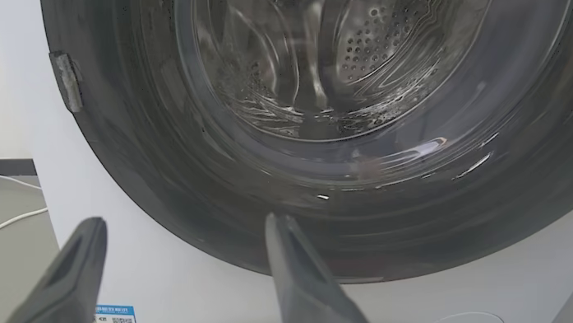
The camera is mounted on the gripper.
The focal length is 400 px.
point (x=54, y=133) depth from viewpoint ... 13.7 inches
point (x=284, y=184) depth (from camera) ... 15.7 inches
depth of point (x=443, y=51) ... 16.1 inches
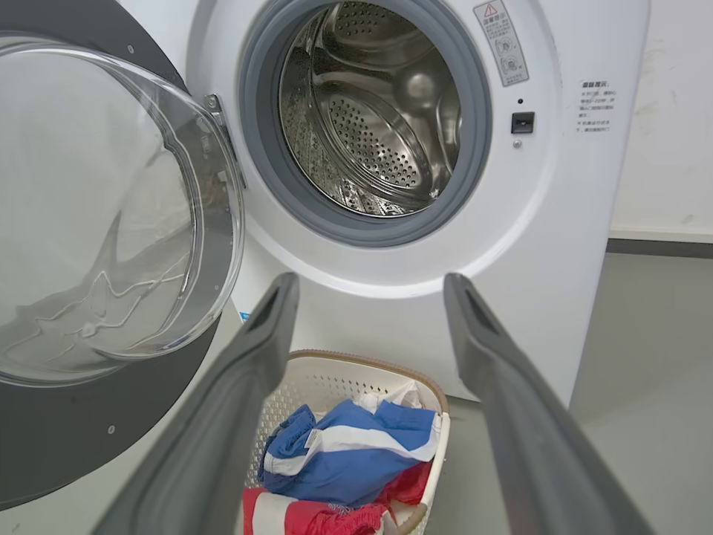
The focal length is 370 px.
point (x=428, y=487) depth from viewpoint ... 15.7 inches
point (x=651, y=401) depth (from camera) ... 23.4 inches
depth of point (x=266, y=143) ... 21.3 inches
